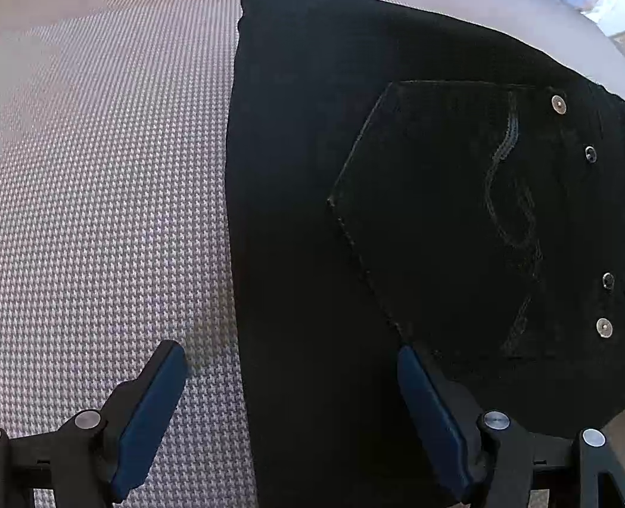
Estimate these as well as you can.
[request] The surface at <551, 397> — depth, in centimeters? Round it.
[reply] ~12 cm
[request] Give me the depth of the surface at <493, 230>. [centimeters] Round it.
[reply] ~14 cm
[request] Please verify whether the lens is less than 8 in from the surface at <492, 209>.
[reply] yes
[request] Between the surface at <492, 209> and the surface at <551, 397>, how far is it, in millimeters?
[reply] ~83 mm
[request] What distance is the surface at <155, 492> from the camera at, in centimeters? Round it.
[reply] ~10 cm
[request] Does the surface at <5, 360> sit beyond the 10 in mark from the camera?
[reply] no
